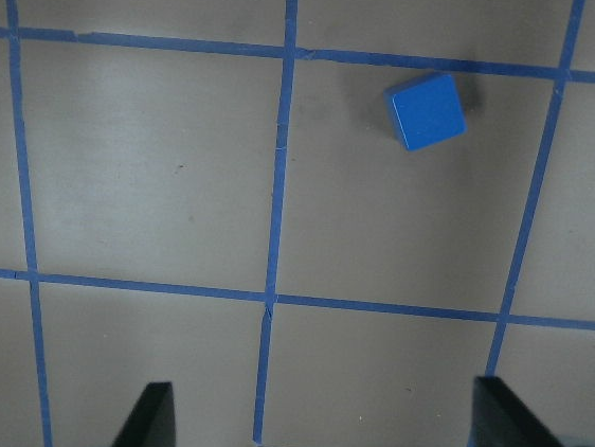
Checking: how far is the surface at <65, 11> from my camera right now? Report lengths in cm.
41.9
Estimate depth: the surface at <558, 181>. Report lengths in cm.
46.2
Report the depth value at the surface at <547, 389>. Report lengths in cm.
53.7
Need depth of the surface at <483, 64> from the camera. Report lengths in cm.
42.9
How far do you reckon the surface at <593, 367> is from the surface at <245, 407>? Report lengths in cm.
37.4
